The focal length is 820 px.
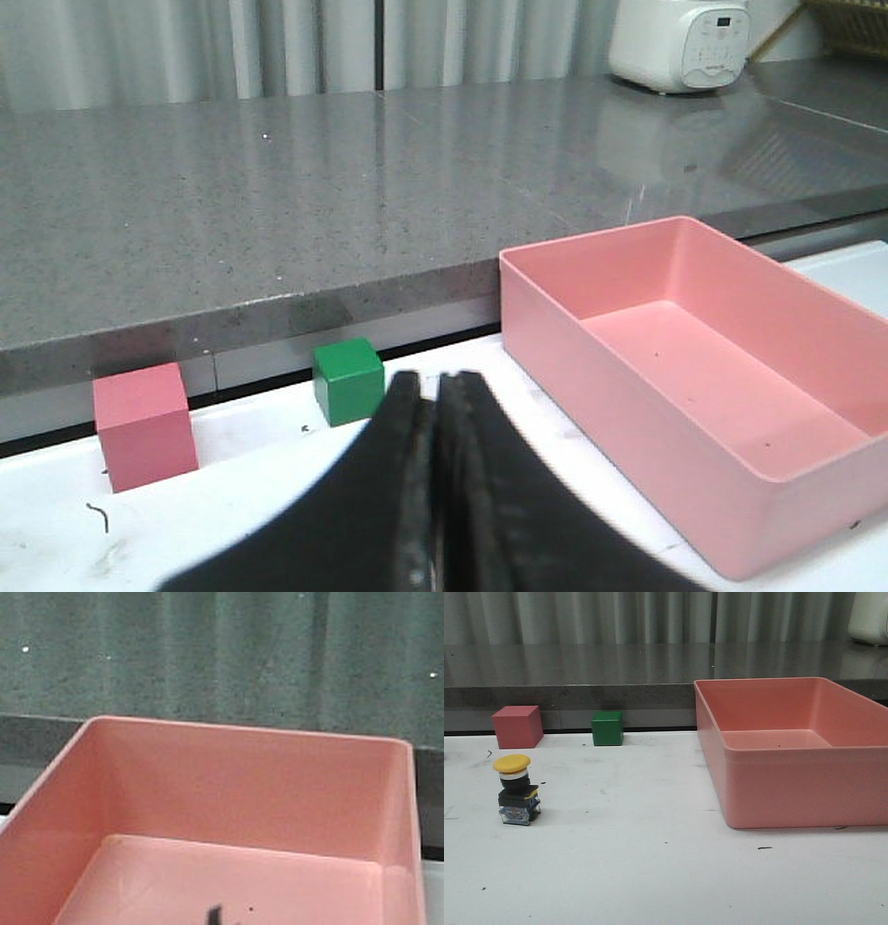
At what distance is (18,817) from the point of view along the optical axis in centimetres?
48.1

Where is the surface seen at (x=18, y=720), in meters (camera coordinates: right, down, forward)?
(-0.159, -0.029, 0.637)

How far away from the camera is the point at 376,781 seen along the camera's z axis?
591 millimetres

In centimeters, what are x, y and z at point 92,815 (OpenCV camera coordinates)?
(-9.7, 4.3, 60.9)

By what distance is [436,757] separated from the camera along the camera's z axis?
1.963 feet

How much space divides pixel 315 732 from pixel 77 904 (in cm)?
20.6

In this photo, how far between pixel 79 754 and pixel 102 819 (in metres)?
0.075

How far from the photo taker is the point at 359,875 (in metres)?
0.606

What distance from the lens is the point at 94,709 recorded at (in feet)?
2.136

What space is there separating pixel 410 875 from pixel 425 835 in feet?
0.656

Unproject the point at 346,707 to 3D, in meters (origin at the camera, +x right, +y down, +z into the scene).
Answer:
(0.100, -0.041, 0.667)

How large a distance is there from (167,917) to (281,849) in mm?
119

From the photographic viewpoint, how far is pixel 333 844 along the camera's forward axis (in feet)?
2.034

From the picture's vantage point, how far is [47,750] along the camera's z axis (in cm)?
64.6

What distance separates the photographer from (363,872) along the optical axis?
61.1 cm

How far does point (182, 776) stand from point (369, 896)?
0.162 metres

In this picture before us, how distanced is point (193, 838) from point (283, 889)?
0.088 metres

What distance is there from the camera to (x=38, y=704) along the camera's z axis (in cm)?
66.0
